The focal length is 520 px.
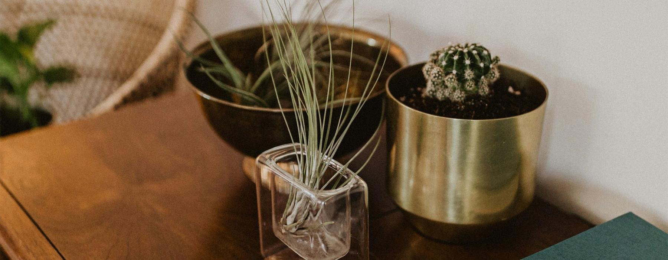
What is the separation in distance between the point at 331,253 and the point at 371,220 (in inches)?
5.3

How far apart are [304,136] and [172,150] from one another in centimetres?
37

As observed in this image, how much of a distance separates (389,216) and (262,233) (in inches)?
6.8

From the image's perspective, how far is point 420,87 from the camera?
64cm

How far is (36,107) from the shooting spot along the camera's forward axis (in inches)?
57.9

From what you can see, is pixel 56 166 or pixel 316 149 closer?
pixel 316 149

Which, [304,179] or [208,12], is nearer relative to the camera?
[304,179]

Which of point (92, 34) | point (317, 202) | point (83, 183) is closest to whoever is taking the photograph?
point (317, 202)

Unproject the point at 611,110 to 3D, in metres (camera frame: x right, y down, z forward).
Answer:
(0.31, -0.02, 0.58)

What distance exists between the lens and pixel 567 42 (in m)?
0.59

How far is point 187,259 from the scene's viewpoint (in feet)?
1.94

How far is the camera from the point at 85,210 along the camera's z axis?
68 cm

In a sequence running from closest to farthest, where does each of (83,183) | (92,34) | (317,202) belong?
1. (317,202)
2. (83,183)
3. (92,34)

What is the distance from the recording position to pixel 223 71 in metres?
0.76

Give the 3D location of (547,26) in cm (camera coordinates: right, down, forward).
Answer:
(25, -12, 61)

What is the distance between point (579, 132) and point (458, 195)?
0.63 ft

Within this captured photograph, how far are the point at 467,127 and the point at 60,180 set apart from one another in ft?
1.91

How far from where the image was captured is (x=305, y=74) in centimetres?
51

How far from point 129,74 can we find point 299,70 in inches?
41.9

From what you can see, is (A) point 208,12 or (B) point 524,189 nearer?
(B) point 524,189

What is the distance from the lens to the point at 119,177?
29.7 inches

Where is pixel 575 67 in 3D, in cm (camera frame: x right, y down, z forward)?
(28, -7, 60)

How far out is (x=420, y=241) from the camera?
2.02ft
